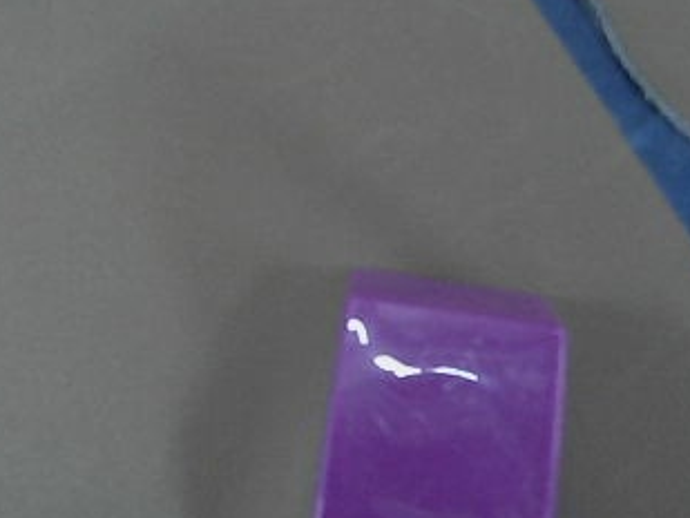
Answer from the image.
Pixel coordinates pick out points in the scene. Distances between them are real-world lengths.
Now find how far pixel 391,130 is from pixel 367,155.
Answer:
5 mm
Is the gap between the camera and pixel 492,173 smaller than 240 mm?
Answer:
yes
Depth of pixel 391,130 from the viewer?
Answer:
162 mm
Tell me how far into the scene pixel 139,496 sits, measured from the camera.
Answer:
175 mm
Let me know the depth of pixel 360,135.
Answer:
162 mm
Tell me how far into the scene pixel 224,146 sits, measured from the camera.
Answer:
163 mm
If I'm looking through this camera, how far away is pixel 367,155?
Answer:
163 mm
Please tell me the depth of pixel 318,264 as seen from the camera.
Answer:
166 mm
